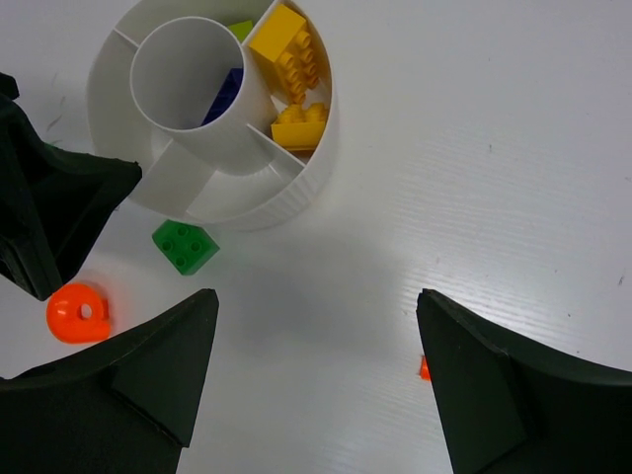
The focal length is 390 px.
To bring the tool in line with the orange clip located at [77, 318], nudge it left.
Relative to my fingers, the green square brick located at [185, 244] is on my left.
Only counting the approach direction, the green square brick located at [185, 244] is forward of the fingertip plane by one hundred twelve millimetres.
